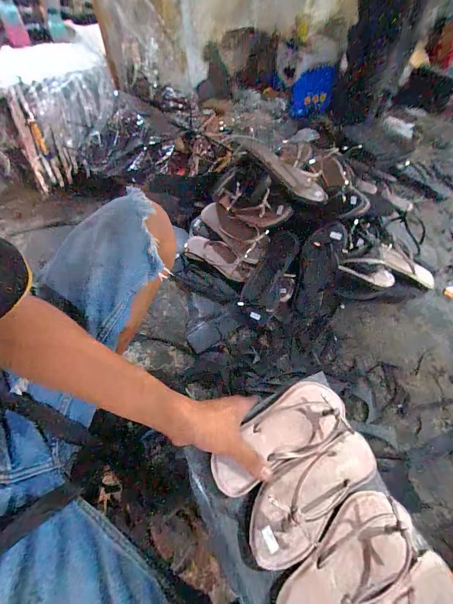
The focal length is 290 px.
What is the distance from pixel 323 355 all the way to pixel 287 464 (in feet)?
1.16

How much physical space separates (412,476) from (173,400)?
0.52m

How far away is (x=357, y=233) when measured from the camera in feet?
2.35

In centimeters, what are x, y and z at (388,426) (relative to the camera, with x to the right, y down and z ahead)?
(33.7, 25.9, 60.8)

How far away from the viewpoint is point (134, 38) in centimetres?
100.2

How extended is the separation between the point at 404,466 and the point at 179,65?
141.0cm

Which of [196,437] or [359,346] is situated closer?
[196,437]

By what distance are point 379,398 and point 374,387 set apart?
26 mm

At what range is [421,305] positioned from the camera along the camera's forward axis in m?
0.76

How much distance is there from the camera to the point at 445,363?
687 millimetres

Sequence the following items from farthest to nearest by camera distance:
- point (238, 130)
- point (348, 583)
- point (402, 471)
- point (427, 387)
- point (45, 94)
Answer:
point (238, 130)
point (45, 94)
point (427, 387)
point (402, 471)
point (348, 583)

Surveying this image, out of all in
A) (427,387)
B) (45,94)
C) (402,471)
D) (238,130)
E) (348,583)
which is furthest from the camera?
(238,130)

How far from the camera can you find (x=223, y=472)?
359mm

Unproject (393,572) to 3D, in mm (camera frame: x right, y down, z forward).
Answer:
(207, 335, 363)

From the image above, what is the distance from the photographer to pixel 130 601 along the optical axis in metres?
0.32

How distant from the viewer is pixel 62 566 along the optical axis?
12.88 inches

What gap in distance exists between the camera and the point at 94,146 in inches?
40.48

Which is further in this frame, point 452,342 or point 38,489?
point 452,342

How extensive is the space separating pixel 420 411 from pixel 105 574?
2.076 feet

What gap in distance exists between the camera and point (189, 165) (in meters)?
1.03

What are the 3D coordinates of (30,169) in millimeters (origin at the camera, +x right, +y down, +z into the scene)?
(-705, -477, 1051)

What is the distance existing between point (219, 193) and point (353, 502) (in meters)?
0.71

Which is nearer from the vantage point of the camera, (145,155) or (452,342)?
(452,342)
